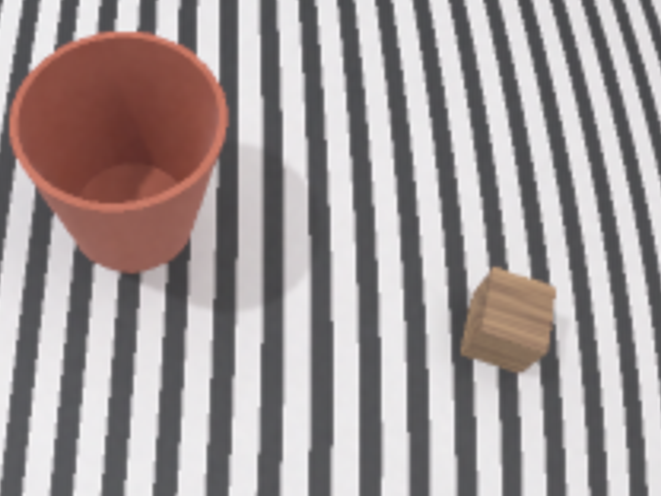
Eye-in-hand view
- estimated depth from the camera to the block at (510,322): 34.7 cm
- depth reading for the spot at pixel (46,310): 34.9 cm
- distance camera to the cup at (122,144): 36.9 cm
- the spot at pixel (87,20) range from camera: 41.9 cm
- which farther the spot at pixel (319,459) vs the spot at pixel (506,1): the spot at pixel (506,1)
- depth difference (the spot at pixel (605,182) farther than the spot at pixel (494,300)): 7.2 cm
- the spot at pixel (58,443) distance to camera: 32.5 cm
